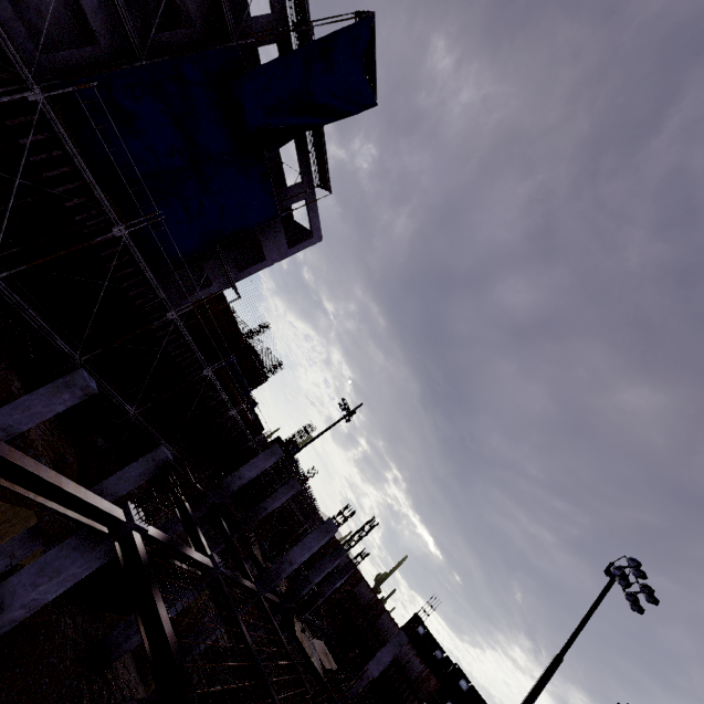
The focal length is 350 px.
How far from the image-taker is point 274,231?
77.8ft

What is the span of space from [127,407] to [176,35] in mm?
16628

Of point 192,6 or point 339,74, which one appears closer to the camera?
point 192,6

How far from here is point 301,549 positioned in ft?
52.1

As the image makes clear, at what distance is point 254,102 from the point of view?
1666 centimetres

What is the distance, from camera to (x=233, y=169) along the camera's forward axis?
18.2 meters

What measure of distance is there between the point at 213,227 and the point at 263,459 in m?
12.8

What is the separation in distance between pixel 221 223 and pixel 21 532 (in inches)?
610

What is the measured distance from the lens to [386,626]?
39.3 metres

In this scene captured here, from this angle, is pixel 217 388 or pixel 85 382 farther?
pixel 217 388

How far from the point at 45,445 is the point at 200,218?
12.4 m

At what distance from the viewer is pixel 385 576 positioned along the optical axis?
5212cm

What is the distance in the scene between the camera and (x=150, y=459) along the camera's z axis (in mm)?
13869

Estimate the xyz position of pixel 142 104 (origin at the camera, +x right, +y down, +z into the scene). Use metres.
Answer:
(-8.65, -10.18, 14.50)

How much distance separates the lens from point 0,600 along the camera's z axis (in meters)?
6.67

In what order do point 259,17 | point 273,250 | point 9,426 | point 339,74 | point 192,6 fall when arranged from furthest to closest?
point 273,250
point 339,74
point 259,17
point 192,6
point 9,426

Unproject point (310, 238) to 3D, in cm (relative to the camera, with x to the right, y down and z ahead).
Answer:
(-313, -839, 2599)

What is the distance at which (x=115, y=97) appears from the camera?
45.6 ft

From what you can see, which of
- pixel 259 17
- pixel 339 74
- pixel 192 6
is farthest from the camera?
pixel 339 74

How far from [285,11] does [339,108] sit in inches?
184

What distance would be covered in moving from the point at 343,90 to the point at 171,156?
985 cm

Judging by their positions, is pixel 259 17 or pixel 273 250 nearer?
pixel 259 17

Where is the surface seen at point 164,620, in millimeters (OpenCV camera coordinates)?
(-3450, 4909, 6458)
